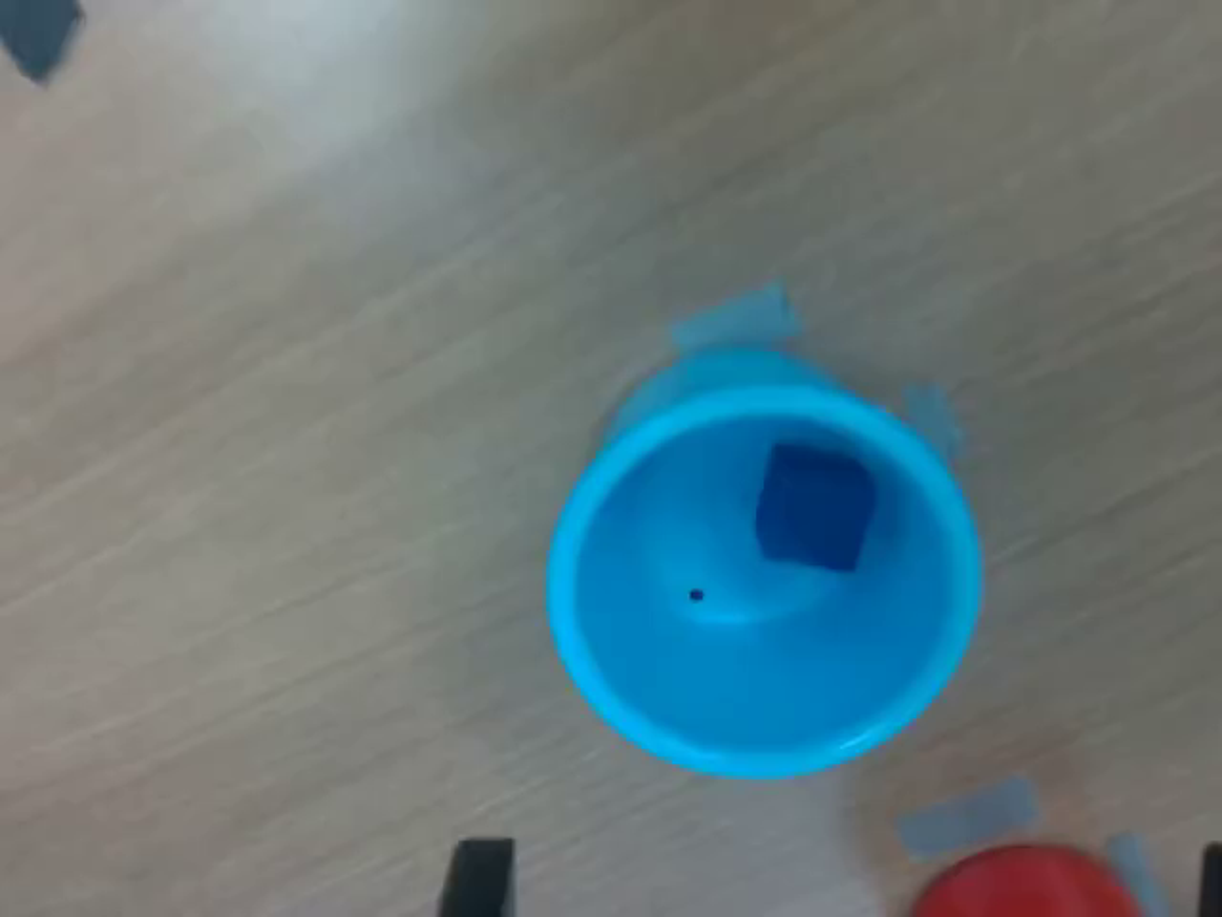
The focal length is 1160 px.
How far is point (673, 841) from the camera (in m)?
0.383
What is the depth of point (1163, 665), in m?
0.357
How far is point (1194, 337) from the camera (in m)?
0.322
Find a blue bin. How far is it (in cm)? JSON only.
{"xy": [736, 658], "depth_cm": 33.4}
